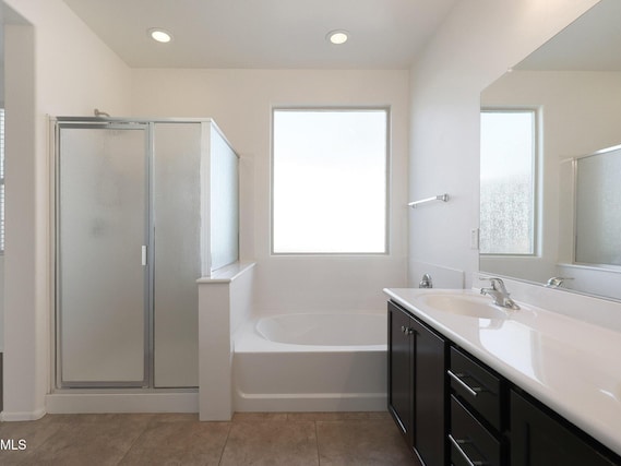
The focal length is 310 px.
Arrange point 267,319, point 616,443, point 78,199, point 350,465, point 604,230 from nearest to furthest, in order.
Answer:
point 616,443 → point 604,230 → point 350,465 → point 78,199 → point 267,319

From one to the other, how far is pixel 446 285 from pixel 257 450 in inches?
61.8

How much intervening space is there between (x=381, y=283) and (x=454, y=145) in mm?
1427

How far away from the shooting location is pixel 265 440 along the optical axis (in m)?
1.73

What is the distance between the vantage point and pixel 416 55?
2738 mm

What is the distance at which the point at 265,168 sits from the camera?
9.72 feet

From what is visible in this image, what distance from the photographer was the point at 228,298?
76.0 inches

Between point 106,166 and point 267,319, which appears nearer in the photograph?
point 106,166

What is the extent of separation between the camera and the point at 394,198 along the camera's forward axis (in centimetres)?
304

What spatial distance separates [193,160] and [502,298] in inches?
75.2

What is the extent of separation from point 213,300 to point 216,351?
1.04 ft

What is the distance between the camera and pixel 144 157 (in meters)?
2.00

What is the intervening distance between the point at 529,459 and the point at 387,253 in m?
2.36

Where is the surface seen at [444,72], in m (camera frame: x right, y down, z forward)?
(0.95, -1.14, 2.26)

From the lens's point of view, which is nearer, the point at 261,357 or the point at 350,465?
the point at 350,465

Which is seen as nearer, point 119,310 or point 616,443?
point 616,443

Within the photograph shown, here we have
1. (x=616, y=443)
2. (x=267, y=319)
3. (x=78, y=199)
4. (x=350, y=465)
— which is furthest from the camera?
(x=267, y=319)

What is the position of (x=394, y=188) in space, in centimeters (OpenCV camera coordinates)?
(80, -43, 304)

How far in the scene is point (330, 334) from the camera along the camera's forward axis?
2.87 metres

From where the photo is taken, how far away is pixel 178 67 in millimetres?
2877

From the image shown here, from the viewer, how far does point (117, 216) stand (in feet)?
6.54

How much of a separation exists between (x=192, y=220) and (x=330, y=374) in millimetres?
1349

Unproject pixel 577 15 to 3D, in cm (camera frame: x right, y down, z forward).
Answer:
(103, -84, 125)
